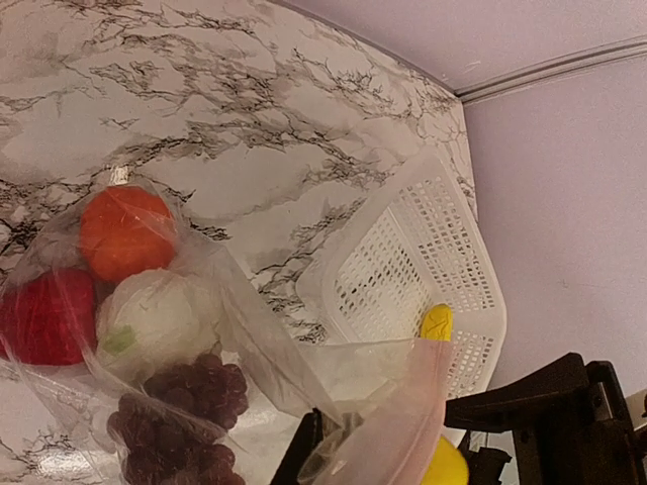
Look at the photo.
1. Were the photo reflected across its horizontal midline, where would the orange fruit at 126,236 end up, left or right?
Left.
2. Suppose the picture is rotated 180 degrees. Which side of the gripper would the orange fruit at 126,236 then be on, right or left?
Right.
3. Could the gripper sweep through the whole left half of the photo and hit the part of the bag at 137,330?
Yes.
